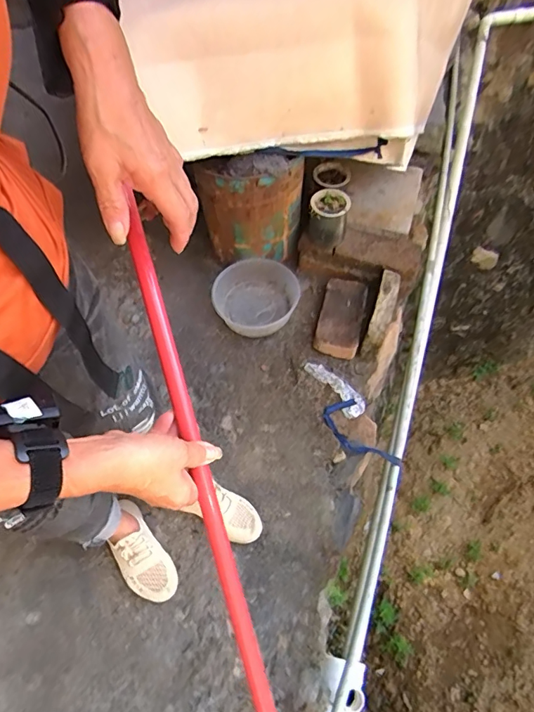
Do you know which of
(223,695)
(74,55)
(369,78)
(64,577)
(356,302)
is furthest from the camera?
(356,302)

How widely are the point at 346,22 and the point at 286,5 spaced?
0.135m

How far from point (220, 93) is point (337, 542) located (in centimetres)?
106.1

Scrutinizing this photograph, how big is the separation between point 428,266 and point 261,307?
2.016ft

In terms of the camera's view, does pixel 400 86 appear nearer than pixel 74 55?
No

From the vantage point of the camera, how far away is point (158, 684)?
902 mm

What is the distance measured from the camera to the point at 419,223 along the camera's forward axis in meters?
1.632

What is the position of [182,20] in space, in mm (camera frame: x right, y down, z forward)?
(-186, -735, 1069)

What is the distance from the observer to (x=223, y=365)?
4.269ft

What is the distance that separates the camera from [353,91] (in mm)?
1126

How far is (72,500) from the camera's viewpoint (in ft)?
2.137

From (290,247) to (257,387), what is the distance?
18.19 inches

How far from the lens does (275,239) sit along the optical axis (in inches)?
53.49

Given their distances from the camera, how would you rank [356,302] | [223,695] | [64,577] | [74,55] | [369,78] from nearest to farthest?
1. [74,55]
2. [223,695]
3. [64,577]
4. [369,78]
5. [356,302]

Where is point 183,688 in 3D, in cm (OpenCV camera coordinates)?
(-16.8, 67.3, 89.8)

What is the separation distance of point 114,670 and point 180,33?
1.377m

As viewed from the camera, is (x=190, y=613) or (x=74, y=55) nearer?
(x=74, y=55)

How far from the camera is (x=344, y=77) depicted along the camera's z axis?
3.645ft

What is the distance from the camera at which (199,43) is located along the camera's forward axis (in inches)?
42.35

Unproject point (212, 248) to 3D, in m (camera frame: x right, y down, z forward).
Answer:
(-0.170, -0.333, 1.478)

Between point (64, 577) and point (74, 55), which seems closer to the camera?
point (74, 55)

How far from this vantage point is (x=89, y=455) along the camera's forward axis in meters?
0.351

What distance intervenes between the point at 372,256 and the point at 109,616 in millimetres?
1132
